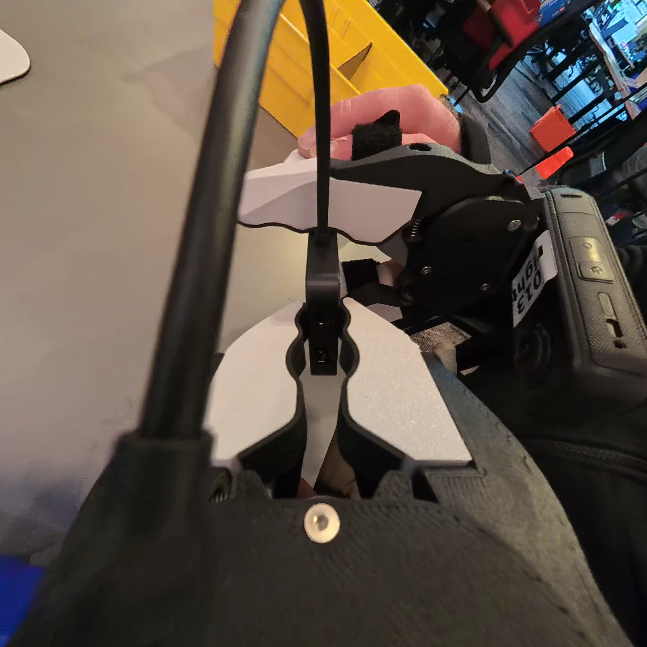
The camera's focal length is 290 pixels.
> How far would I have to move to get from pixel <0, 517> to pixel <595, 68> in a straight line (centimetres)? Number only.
649.8
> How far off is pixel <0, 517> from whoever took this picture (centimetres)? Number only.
16.8
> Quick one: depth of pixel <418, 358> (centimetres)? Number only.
9.0
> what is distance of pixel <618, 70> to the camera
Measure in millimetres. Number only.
3174
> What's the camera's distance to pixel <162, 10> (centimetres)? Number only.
36.2
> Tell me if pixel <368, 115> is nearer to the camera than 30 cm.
yes
